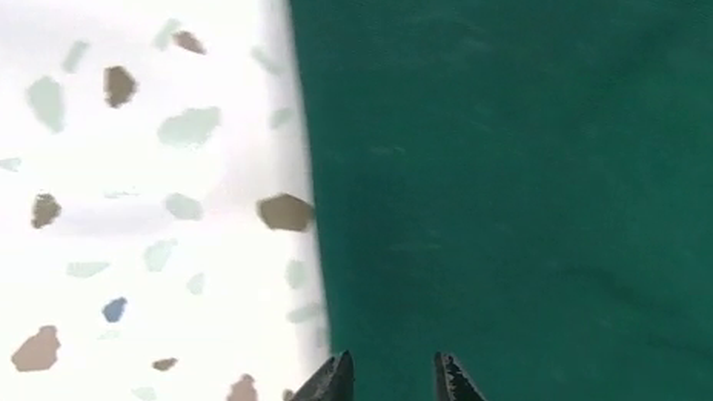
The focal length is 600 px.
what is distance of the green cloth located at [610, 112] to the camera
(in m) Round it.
I'd say 0.19 meters.
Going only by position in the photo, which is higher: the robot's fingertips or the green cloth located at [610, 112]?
In the photo, the green cloth located at [610, 112] appears higher than the robot's fingertips.
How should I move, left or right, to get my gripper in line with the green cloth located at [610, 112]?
I'm going with right.
